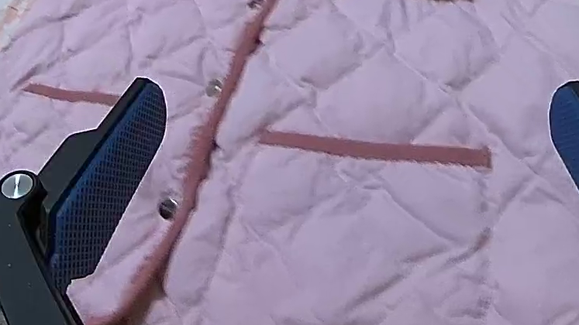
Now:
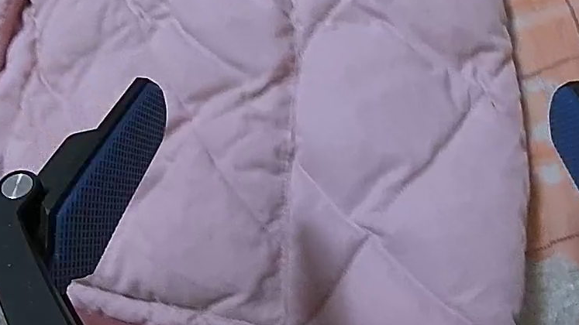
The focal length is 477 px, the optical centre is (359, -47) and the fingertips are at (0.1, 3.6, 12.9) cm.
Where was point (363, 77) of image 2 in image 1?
[545, 247]
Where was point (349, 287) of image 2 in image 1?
out of view
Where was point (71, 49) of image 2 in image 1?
[283, 208]
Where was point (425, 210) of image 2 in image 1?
out of view
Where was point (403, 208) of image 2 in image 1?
out of view
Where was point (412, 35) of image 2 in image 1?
out of view
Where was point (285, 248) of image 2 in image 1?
out of view
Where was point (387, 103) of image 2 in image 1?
[564, 267]
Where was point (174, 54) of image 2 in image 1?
[389, 223]
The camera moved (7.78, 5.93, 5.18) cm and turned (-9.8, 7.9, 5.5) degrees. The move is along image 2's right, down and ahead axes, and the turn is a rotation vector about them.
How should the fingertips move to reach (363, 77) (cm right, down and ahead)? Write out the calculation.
Match in image 1: (545, 247)
Lens distortion: too large to triangulate
Estimated depth ≈ 18.3 cm
Right of the camera ≈ 0.2 cm
Down from the camera ≈ 4.9 cm
From the fingertips = (right, down, depth) − fingertips = (0.2, 4.9, 18.3) − (0.1, 3.6, 12.9) = (0.1, 1.3, 5.4) cm
Between the fingers? no
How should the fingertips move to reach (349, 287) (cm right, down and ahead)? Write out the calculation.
Match in image 1: out of view, so can't triangulate
Estimated depth ≈ 12.8 cm
Right of the camera ≈ -0.3 cm
Down from the camera ≈ 11.0 cm
From the fingertips = (right, down, depth) − fingertips = (-0.3, 11.0, 12.8) − (0.1, 3.6, 12.9) = (-0.4, 7.4, -0.1) cm
Between the fingers? no
